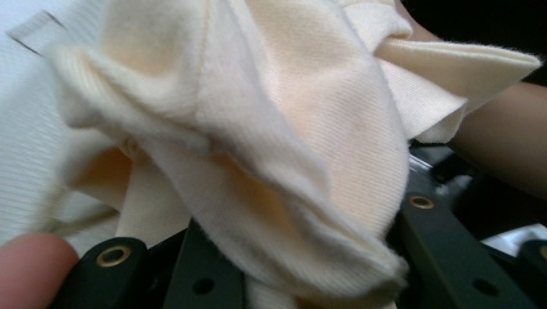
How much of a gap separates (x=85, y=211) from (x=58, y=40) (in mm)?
138

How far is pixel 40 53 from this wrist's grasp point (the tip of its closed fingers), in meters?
0.200

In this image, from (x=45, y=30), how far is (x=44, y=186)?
126 millimetres

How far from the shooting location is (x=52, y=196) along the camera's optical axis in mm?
147

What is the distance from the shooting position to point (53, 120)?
0.558ft

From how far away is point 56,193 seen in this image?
0.483ft

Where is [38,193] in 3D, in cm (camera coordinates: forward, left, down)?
(14.7, 12.5, 2.1)

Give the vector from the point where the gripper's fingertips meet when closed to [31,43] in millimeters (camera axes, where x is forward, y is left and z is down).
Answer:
(80, 177, -79)

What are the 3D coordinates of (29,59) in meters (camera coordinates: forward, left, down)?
(0.185, 0.163, -0.063)

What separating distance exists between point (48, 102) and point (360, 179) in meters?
0.198

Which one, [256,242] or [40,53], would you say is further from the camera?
[40,53]

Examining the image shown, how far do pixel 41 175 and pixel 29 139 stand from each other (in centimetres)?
2.5

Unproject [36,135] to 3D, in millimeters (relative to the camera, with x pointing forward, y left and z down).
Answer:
(162, 138, -11)

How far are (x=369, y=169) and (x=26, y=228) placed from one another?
0.538 ft

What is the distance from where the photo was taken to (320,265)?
0.062 m

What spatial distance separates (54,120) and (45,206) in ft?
0.187

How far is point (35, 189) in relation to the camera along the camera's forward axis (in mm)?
147

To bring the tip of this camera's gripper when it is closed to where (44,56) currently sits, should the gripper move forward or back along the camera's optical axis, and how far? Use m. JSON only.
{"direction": "forward", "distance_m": 0.079}

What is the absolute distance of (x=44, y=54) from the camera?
7.52 inches

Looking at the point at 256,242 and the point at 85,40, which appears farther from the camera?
the point at 85,40

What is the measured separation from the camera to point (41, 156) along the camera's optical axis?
157 mm

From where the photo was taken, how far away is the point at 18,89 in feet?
0.565

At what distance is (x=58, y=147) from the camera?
0.535 feet
